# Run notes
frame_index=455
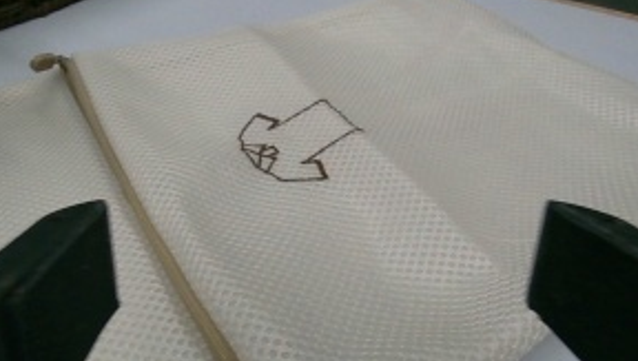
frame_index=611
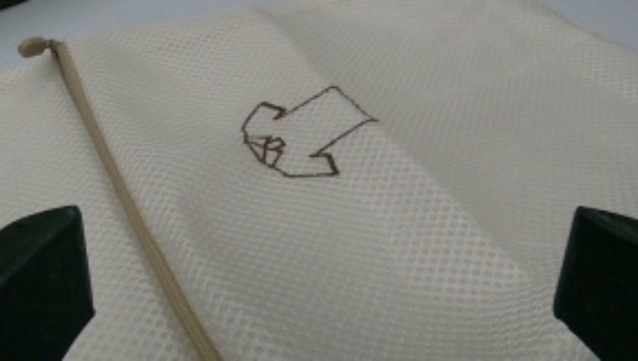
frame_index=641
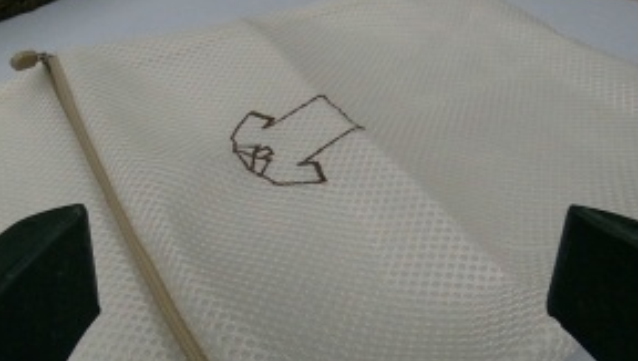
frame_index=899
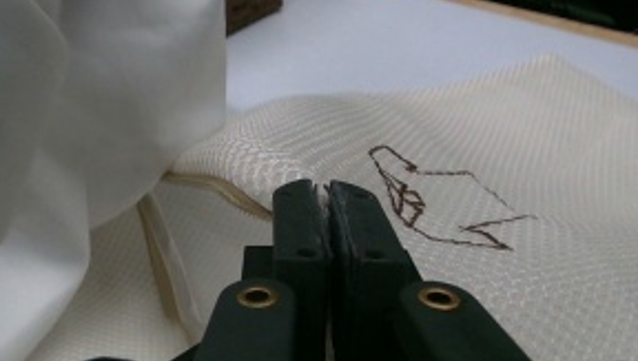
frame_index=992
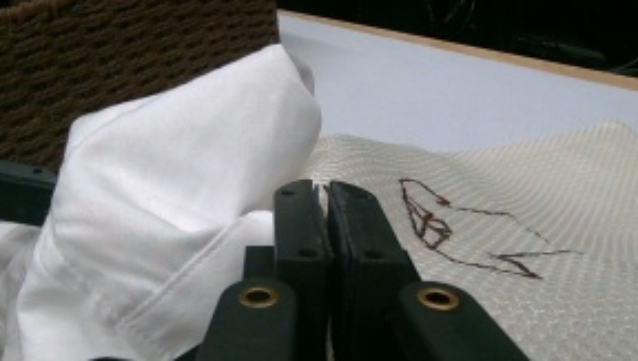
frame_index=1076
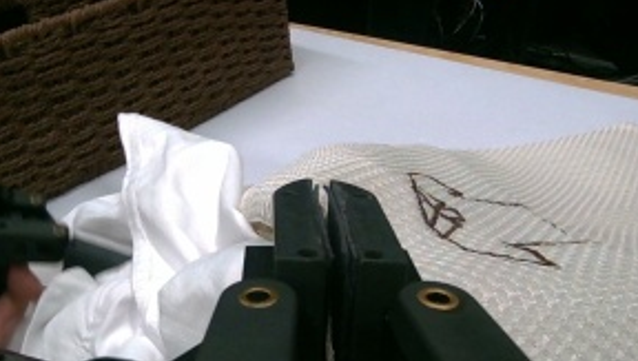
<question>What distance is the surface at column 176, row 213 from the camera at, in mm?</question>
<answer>182 millimeters from the camera.</answer>
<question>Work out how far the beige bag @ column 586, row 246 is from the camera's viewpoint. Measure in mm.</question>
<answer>Maybe 247 millimeters.</answer>
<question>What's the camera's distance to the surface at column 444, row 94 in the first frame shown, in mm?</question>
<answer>Somewhere near 306 millimeters.</answer>
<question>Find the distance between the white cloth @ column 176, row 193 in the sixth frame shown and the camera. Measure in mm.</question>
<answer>Approximately 185 millimeters.</answer>
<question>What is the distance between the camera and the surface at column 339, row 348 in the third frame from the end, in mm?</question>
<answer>Its depth is about 82 millimeters.</answer>
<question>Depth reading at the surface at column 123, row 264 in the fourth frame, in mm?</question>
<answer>Roughly 216 millimeters.</answer>
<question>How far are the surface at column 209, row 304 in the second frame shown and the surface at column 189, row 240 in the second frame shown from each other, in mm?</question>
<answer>Best guess: 29 millimeters.</answer>
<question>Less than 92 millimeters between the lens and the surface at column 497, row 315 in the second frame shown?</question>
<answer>No.</answer>
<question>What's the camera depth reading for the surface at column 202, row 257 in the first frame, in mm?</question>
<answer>Around 185 millimeters.</answer>
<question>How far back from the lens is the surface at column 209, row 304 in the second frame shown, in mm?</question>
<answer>157 millimeters, roughly.</answer>
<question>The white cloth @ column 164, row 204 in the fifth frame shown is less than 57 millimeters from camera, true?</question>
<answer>No.</answer>
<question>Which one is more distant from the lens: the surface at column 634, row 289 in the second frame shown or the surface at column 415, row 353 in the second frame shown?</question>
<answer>Looks like the surface at column 415, row 353 in the second frame shown.</answer>
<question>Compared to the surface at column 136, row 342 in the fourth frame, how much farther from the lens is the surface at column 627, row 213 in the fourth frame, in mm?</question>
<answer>by 59 millimeters</answer>
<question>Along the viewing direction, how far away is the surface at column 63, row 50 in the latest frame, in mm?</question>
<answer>It's roughly 320 millimeters from the lens.</answer>
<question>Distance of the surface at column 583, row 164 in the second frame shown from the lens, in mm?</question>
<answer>Around 234 millimeters.</answer>
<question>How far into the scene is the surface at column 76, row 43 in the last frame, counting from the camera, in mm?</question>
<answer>About 325 millimeters from the camera.</answer>
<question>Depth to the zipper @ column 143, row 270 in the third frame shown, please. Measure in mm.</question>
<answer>Around 177 millimeters.</answer>
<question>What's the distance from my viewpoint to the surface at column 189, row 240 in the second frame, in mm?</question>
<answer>About 176 millimeters.</answer>
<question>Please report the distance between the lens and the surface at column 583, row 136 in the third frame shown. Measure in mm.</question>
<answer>Looks like 258 millimeters.</answer>
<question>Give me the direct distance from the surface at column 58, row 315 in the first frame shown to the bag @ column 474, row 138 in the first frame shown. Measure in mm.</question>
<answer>Roughly 242 millimeters in a straight line.</answer>
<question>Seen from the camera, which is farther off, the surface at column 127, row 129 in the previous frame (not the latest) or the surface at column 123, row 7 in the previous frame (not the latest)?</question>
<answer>That would be the surface at column 123, row 7 in the previous frame (not the latest).</answer>
